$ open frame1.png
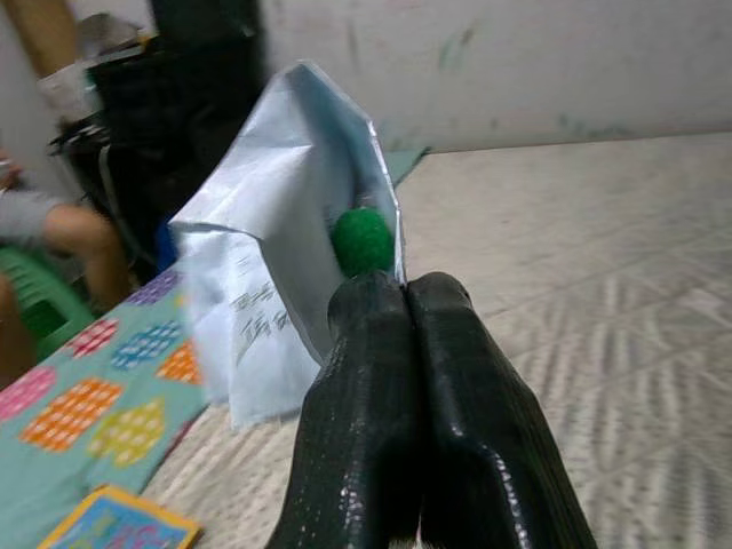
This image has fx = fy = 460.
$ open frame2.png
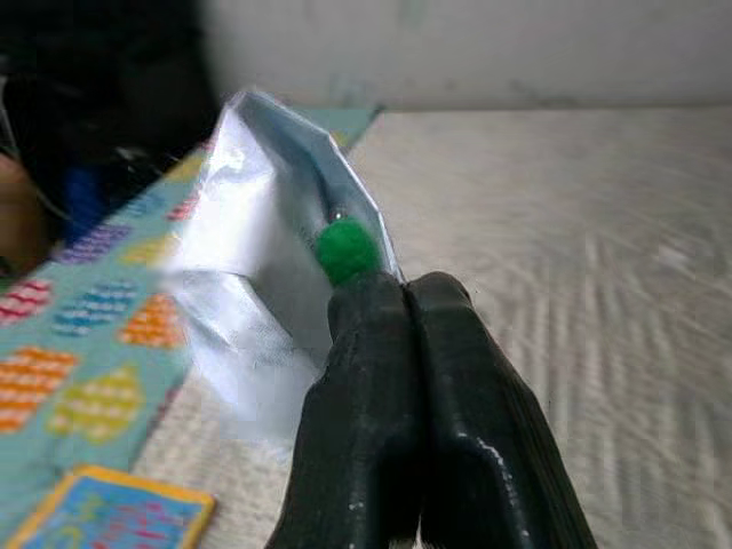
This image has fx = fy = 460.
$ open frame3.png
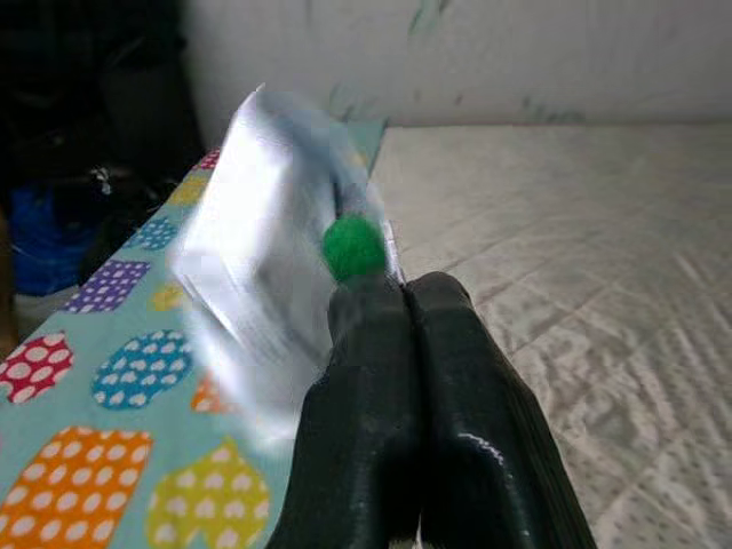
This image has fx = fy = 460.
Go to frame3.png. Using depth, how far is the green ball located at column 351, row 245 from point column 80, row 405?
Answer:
606 mm.
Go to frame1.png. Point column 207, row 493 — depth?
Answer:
572 mm.
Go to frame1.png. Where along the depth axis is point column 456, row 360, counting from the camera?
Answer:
66 mm.
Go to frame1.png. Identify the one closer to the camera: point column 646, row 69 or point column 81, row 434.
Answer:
Point column 81, row 434.
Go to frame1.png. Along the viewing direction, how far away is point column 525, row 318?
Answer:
685 mm.
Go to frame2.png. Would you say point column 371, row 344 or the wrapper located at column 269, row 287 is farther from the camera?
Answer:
The wrapper located at column 269, row 287.
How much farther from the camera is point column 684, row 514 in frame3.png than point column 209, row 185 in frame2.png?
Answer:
316 mm.
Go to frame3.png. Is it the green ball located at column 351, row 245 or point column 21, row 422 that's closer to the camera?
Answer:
The green ball located at column 351, row 245.
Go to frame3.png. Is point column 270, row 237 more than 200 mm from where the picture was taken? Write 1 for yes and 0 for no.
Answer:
0
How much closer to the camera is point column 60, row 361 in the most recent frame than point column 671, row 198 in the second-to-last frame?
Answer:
186 mm.
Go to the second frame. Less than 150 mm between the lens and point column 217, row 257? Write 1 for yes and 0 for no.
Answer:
1
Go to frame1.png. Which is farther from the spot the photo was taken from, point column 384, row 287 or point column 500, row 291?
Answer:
Point column 500, row 291.
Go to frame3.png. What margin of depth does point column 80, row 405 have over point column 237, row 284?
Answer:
482 mm.
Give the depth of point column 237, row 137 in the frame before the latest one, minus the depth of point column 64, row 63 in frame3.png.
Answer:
-838 mm.
